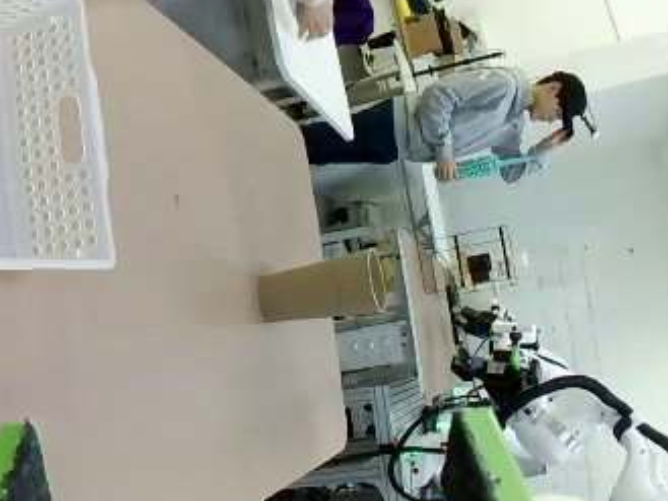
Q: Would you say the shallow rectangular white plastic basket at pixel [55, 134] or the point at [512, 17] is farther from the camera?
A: The point at [512, 17]
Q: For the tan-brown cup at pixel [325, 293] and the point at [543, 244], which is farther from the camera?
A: The point at [543, 244]
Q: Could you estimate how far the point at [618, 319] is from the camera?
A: Approx. 463.7 centimetres
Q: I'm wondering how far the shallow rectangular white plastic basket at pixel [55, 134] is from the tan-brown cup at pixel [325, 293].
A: Approx. 49.6 centimetres
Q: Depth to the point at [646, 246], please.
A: Approx. 459.6 centimetres
